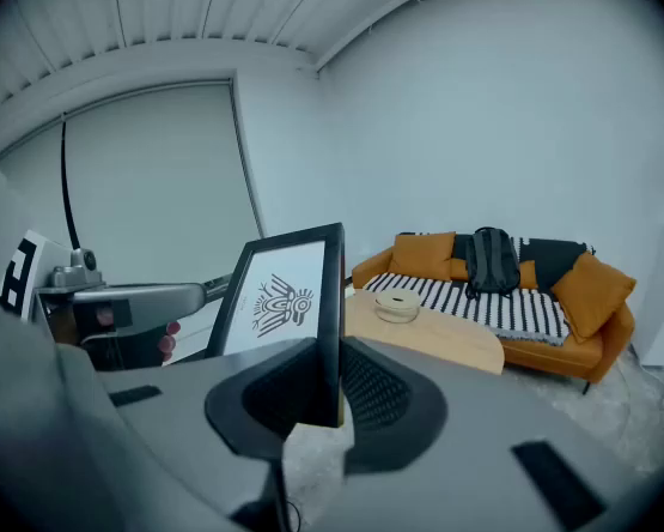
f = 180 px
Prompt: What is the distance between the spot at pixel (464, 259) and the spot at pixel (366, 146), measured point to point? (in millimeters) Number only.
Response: 1380

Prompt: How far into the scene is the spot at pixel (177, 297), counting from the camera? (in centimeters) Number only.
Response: 11.0

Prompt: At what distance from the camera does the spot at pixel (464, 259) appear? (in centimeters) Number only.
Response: 116.0

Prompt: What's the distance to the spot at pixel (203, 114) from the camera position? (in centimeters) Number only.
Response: 113.8

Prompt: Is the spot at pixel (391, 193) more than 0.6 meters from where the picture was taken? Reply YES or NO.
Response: YES

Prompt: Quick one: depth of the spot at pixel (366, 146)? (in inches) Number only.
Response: 62.1

